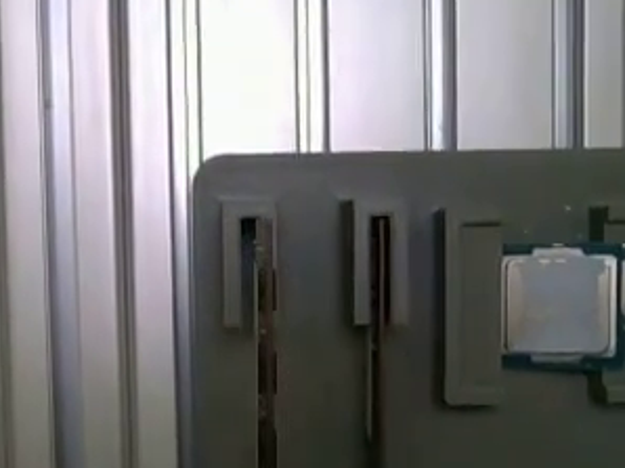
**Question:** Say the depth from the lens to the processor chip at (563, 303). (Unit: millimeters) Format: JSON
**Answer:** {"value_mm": 239}

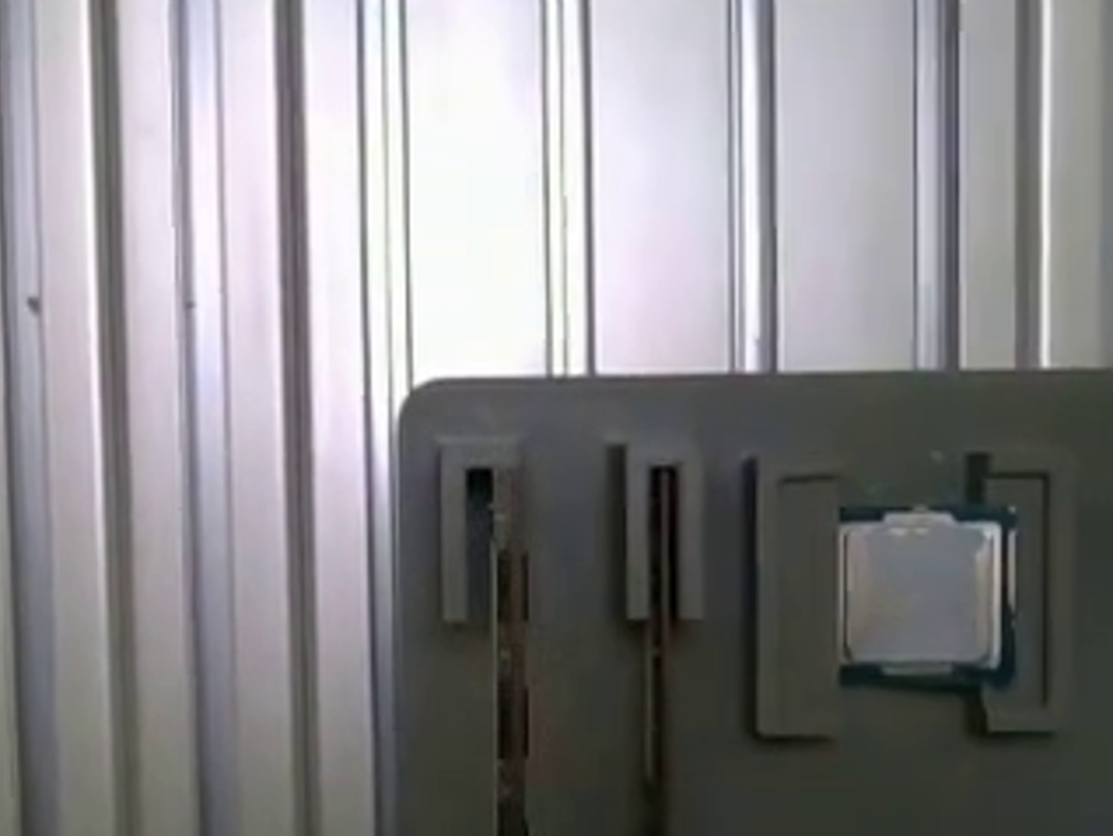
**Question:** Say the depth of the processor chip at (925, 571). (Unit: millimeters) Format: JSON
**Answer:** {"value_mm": 280}

